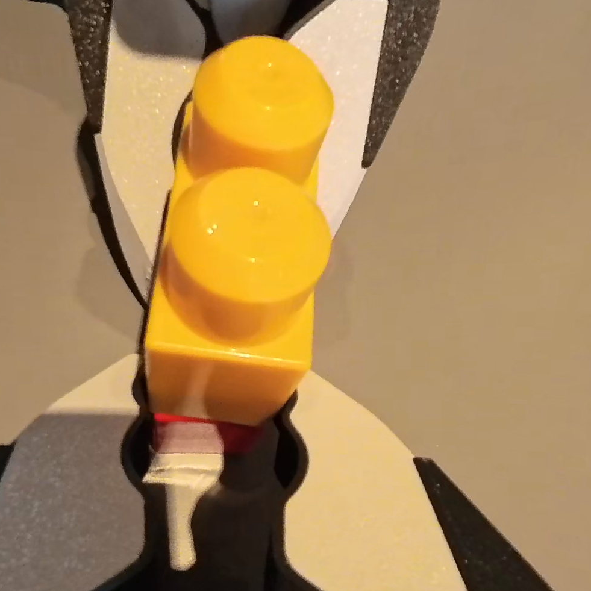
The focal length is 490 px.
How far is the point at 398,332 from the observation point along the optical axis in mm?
195

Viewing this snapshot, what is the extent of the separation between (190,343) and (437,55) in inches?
9.92

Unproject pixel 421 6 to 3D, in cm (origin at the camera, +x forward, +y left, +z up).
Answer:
(15.5, -3.0, 7.2)

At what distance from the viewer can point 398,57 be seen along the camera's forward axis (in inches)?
6.15

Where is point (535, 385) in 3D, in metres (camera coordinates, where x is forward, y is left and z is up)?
(0.198, -0.087, -0.038)

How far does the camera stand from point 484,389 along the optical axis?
0.628ft

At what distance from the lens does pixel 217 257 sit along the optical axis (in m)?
0.075

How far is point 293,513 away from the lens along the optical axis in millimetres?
73

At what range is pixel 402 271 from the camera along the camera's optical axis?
0.211m

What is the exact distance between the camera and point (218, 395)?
0.100 meters

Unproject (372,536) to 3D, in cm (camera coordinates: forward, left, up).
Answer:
(7.1, -1.1, -3.7)

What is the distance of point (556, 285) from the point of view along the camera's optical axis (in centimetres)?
22.7

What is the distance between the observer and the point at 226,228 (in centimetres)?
7.7
